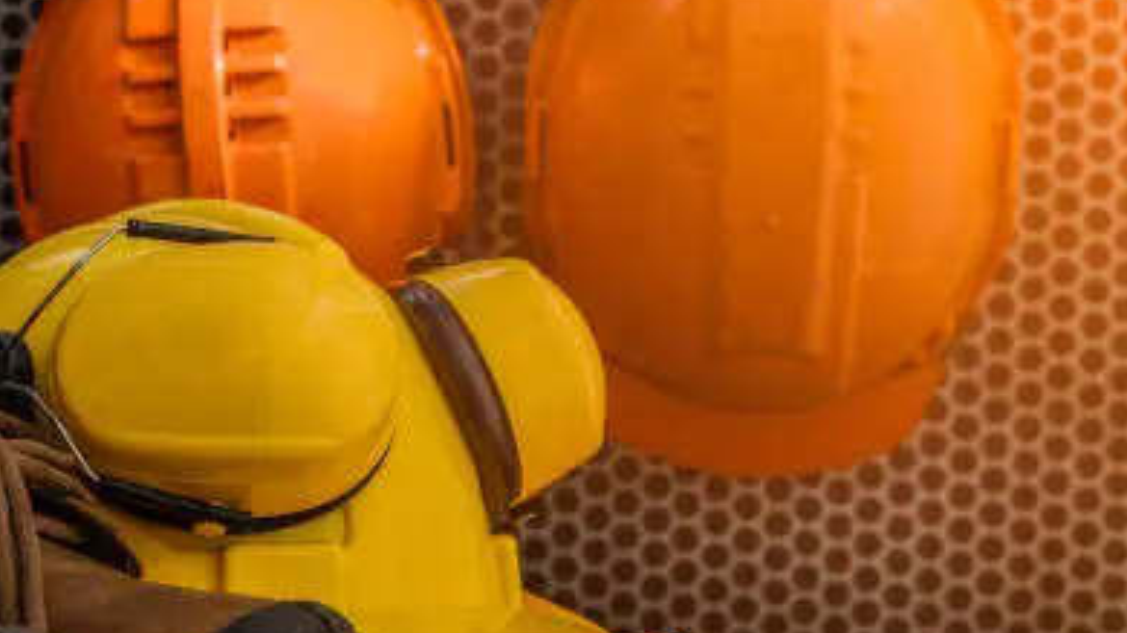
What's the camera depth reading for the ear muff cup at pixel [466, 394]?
Approximately 1.25 m

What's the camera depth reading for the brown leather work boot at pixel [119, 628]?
Approximately 1.03 m

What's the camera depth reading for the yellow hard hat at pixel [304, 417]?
Approximately 1.17 m

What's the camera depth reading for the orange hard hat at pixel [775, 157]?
Approximately 1.31 m

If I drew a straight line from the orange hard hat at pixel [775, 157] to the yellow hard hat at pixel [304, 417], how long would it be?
Approximately 0.27 m

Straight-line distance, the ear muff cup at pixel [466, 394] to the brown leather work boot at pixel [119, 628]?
Approximately 0.27 m

